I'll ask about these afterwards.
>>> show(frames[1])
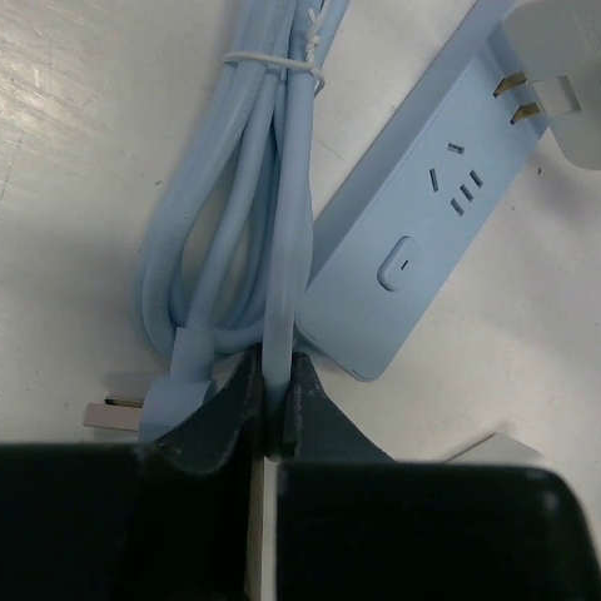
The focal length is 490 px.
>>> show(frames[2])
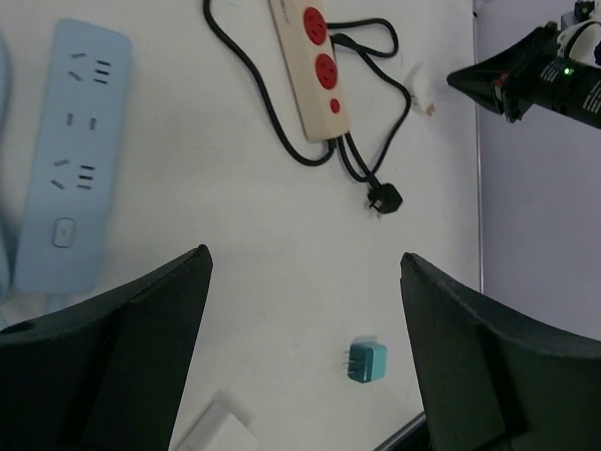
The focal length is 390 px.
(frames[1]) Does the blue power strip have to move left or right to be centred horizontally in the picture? left
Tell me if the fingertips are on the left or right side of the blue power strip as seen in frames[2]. right
